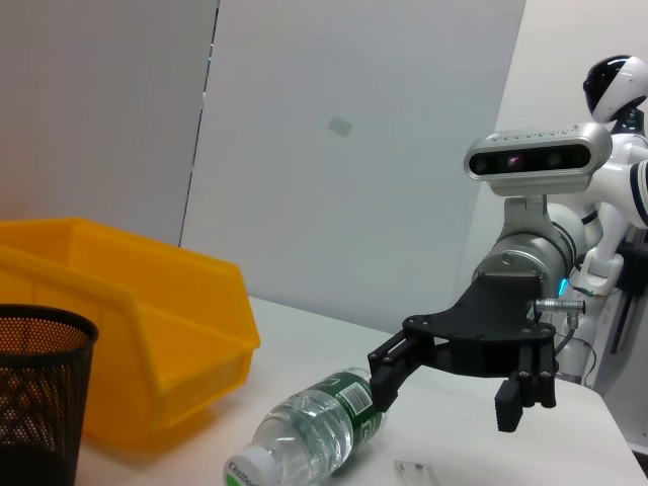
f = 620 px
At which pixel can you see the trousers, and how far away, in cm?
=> no trousers in view
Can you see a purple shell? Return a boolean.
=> false
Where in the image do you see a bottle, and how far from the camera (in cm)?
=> (315, 430), 42.0 cm
